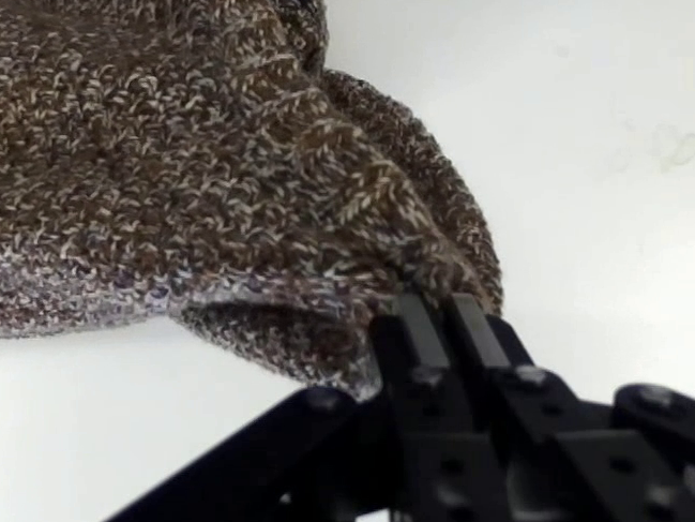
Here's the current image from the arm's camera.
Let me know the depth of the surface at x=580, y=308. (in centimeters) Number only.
56.0
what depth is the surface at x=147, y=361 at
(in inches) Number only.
20.9
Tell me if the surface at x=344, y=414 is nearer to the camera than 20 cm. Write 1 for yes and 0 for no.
1
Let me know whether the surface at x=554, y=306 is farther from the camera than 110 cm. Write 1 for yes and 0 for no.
0
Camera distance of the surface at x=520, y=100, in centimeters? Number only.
47.2
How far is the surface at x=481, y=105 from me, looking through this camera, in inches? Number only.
18.5
